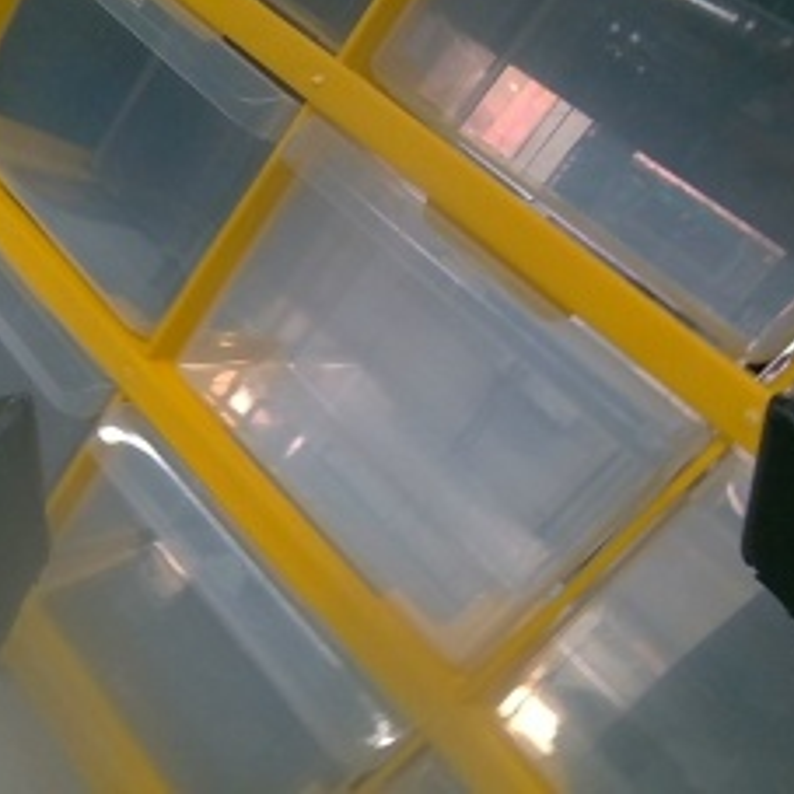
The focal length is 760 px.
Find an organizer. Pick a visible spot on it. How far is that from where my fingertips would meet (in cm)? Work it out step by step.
Where the fingertips would meet: pixel (387, 417), depth ≈ 11.2 cm
Organizer: pixel (341, 173), depth ≈ 18.5 cm
Ahead = object depth - fingertip depth = 18.5 - 11.2 = 7.3 cm
Right of the fingertips ≈ -0.6 cm
Down from the fingertips ≈ -5.5 cm
Straight-line distance = √(ahead² + right² + down²) = √(7.3² + (-0.6)² + (-5.5)²) = 9.2 cm
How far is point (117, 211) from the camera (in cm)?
22.7
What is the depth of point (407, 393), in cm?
18.5
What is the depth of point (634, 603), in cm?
16.3
